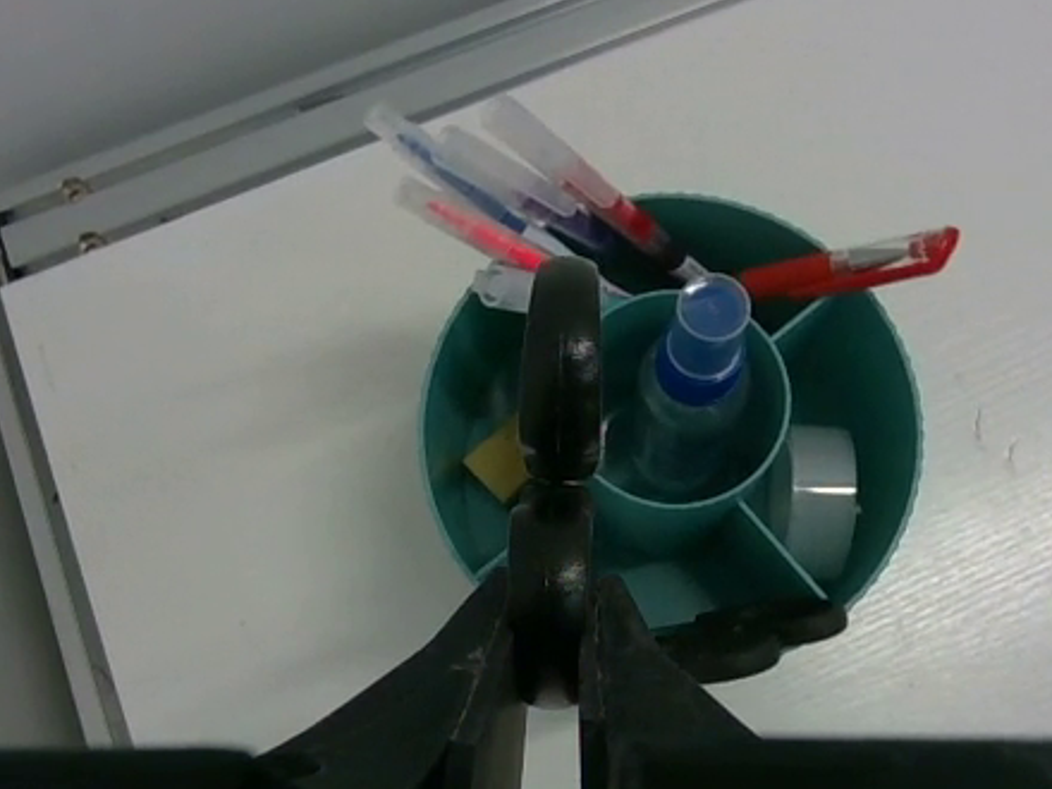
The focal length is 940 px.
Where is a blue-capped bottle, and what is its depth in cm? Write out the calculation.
Position in the image: (692, 388)
Opposite edges: (639, 378), (748, 397)
Size in the image = √((748 − 639)² + (397 − 378)²) = 111 px
Physical size ≈ 2.9 cm
Depth = focal length × physical size ÷ size in the image = 940 × 2.9 ÷ 111 = 24.6 cm
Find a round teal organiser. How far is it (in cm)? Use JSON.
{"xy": [826, 359], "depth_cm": 31.0}
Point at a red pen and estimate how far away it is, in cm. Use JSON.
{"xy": [909, 257], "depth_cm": 25.3}
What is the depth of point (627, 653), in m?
0.106
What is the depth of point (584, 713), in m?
0.090
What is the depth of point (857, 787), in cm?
3.4
